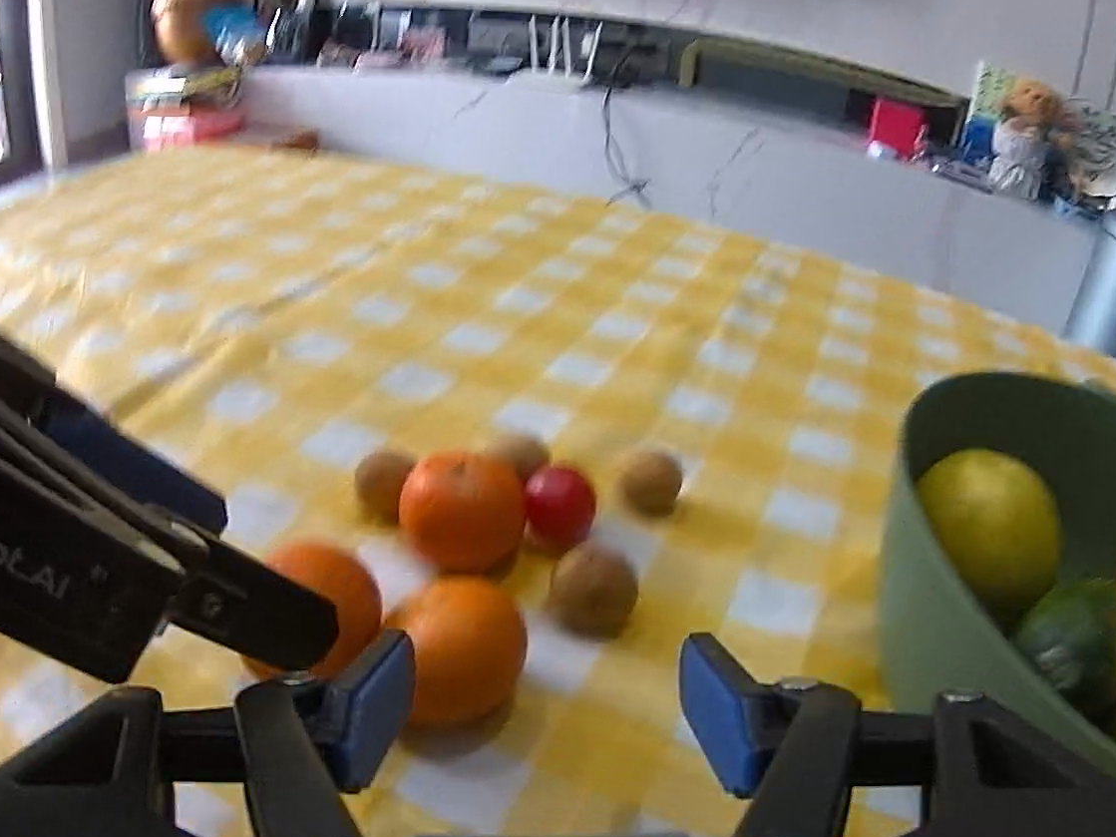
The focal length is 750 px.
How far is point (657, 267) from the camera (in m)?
0.487
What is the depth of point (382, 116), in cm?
184.0
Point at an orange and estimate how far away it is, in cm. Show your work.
Position in the image: (465, 627)
Edge pixels: (444, 577), (477, 717)
Apparent size = √((477 - 444)² + (717 - 577)²) = 144 px
Actual size ≈ 3.9 cm
Depth = focal length × actual size / apparent size = 750 × 3.9 / 144 = 20.3 cm
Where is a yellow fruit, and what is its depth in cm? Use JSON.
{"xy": [991, 511], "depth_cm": 19.7}
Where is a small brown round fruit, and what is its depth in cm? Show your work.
Position in the image: (592, 597)
Edge pixels: (553, 573), (634, 608)
Apparent size = √((634 - 553)² + (608 - 573)²) = 88 px
Actual size ≈ 2.8 cm
Depth = focal length × actual size / apparent size = 750 × 2.8 / 88 = 23.9 cm
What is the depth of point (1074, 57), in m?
1.260
